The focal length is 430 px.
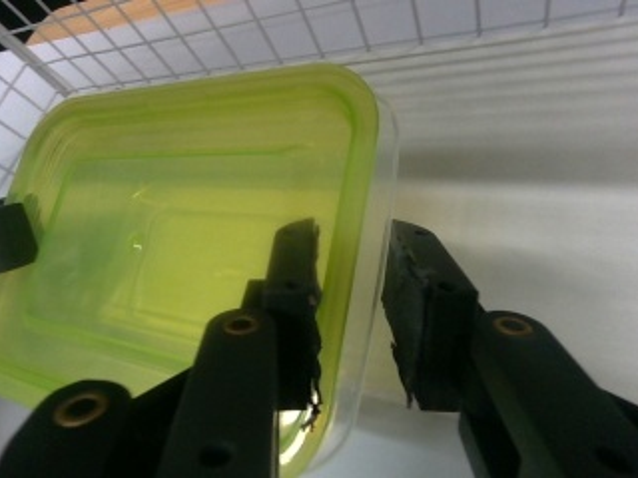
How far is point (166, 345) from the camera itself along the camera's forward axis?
15.5 centimetres

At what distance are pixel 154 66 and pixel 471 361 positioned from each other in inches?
11.50

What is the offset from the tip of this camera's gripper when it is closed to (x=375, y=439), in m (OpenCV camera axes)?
(0.013, 0.061, 0.033)

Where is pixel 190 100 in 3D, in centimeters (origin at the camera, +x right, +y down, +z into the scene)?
(-5.1, -5.4, 16.9)

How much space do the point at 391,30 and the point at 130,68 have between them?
0.629 feet

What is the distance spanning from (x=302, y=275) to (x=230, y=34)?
24.2cm

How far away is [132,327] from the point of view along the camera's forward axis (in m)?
0.163

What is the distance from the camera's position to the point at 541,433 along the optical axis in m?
0.049

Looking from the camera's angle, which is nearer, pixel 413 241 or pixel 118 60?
pixel 413 241

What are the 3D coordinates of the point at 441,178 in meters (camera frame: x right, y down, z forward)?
(0.046, -0.023, 0.165)

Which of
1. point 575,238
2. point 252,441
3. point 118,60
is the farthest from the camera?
point 118,60

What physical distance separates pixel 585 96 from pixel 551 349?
131 mm

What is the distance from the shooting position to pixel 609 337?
122 millimetres

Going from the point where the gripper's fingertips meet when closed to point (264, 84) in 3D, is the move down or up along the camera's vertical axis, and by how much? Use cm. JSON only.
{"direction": "up", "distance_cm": 6.0}

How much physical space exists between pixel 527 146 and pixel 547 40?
5.3 centimetres

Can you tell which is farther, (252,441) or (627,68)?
(627,68)

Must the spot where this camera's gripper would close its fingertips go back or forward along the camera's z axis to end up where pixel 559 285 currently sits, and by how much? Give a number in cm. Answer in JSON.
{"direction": "forward", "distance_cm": 2.0}

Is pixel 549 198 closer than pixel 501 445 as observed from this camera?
No

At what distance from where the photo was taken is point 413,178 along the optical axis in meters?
0.170

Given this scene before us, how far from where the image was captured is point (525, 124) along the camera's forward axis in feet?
0.531

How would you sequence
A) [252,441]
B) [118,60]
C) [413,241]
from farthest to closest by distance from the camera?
[118,60], [413,241], [252,441]

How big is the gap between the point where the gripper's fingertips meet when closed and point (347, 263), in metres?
0.018

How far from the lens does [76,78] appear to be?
1.059 ft

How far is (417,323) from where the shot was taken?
0.076 metres

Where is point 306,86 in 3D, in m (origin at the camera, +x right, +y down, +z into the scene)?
(-0.004, -0.050, 0.143)

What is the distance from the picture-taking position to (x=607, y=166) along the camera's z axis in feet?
0.471

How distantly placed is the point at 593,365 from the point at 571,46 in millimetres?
123
